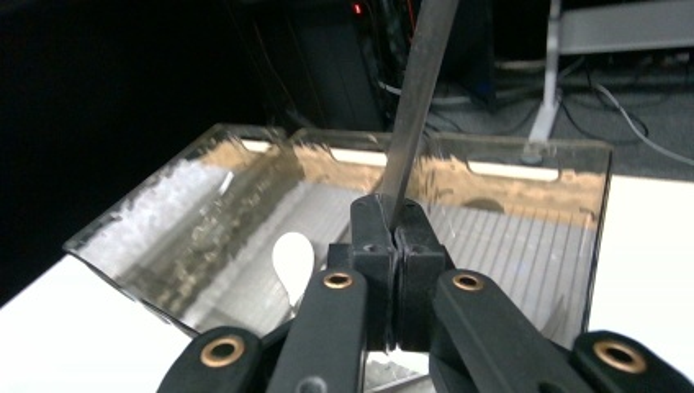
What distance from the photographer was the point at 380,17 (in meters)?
1.503

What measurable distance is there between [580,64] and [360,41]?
42.25 inches

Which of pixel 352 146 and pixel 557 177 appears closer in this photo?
pixel 557 177

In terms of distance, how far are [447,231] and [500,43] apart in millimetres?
1806

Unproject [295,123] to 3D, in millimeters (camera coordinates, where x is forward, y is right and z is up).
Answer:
(1642, -236, 336)

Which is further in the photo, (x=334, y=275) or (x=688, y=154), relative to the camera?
(x=688, y=154)

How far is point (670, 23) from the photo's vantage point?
1.244 m

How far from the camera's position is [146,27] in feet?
3.514

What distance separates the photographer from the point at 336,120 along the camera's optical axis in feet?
5.406

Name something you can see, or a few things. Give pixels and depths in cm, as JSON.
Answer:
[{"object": "flat metal shaft", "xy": [418, 99], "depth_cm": 7.9}]

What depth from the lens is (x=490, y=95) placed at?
1482mm

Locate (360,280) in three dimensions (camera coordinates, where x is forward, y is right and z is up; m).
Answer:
(0.070, 0.003, -0.016)

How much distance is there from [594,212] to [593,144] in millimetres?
73

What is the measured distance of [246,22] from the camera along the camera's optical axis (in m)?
1.422

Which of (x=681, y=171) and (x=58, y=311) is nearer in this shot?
(x=58, y=311)

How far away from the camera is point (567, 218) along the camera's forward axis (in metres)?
0.335

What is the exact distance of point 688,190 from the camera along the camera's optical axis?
0.323 metres

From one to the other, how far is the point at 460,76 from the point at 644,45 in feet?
2.164
